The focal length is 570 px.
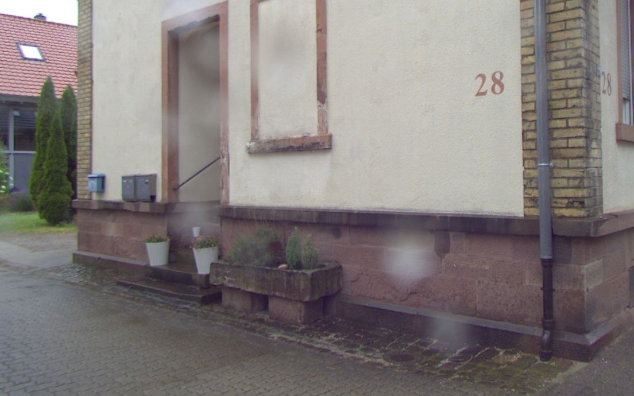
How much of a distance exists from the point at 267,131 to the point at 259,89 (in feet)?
1.78

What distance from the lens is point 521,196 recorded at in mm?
5000

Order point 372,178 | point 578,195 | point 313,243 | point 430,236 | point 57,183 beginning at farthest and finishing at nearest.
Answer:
point 57,183 → point 313,243 → point 372,178 → point 430,236 → point 578,195

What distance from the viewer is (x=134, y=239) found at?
375 inches

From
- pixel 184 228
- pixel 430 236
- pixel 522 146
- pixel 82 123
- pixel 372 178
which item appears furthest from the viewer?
pixel 82 123

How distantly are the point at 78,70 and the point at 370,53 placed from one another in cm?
686

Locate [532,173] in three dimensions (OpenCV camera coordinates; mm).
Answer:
(1884, -203, 4901)

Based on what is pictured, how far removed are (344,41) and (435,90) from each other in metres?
1.31

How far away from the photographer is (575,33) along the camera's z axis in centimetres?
459

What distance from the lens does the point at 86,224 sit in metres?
10.7

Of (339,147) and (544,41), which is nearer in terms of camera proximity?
(544,41)

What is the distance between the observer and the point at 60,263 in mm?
10793

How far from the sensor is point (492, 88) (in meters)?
5.17

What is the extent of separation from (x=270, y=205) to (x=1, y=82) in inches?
934

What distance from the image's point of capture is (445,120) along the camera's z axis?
217 inches

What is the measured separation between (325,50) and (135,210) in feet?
15.3

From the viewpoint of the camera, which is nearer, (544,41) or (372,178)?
(544,41)

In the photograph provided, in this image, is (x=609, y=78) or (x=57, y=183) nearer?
(x=609, y=78)

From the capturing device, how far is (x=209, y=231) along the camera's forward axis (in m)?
9.10

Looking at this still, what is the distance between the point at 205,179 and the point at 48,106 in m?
10.8

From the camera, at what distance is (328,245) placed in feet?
21.5

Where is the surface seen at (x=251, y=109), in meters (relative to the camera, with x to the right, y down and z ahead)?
(-0.86, -1.13, 7.48)

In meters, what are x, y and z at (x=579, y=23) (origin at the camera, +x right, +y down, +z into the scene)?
(2.17, -1.39, 4.55)
